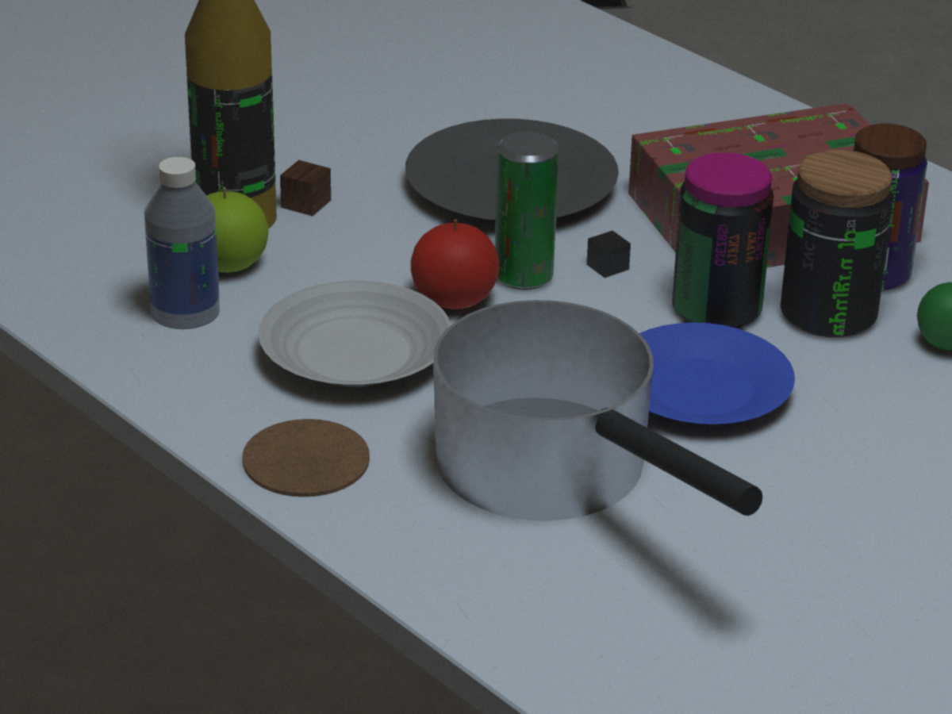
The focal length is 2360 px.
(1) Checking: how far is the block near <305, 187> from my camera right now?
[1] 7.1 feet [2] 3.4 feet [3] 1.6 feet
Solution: [1] 7.1 feet
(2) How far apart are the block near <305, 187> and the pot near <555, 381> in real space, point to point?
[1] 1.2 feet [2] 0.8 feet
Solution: [1] 1.2 feet
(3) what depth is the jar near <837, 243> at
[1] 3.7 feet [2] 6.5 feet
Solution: [2] 6.5 feet
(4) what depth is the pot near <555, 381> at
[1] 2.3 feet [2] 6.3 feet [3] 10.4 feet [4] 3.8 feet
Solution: [2] 6.3 feet
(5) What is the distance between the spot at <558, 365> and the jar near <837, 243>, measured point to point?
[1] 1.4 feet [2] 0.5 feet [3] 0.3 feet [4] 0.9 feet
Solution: [4] 0.9 feet
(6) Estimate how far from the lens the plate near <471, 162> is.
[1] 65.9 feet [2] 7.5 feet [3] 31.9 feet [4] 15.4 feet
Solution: [2] 7.5 feet
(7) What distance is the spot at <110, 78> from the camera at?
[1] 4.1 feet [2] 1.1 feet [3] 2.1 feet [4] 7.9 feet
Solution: [4] 7.9 feet
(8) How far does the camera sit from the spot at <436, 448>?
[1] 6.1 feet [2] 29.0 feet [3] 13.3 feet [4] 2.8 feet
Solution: [1] 6.1 feet
